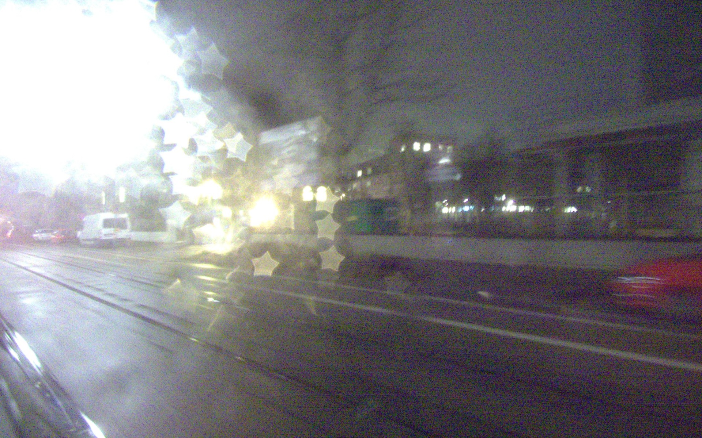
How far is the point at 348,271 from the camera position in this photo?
10610 mm

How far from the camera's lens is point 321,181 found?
18897 millimetres

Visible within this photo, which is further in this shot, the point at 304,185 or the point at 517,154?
the point at 304,185

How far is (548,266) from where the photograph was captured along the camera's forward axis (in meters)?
11.2

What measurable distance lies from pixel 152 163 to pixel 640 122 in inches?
2987

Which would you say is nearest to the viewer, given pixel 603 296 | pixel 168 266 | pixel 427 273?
pixel 603 296

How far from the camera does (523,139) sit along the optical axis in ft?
55.1

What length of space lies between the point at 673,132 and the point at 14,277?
898 inches

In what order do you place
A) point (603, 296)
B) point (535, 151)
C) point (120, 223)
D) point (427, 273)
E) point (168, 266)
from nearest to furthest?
point (603, 296)
point (427, 273)
point (168, 266)
point (535, 151)
point (120, 223)

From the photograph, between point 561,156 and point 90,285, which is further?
point 561,156

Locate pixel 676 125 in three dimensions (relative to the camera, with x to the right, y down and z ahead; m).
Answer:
(12.86, -3.50, 14.16)

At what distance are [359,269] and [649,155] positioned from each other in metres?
20.6

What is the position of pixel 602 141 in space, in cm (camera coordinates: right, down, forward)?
(1040, -301, 1477)

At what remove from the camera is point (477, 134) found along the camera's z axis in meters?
8.62

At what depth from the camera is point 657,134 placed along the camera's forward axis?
536 inches

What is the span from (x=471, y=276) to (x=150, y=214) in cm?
4010

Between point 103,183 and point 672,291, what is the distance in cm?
6937

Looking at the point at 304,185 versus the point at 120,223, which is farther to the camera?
the point at 120,223

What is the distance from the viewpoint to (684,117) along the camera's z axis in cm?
1382

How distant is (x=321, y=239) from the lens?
699 inches

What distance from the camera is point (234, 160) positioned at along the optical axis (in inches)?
1397

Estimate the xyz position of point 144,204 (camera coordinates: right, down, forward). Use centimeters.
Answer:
(-2620, -170, 4765)

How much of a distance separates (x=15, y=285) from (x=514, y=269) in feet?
46.4
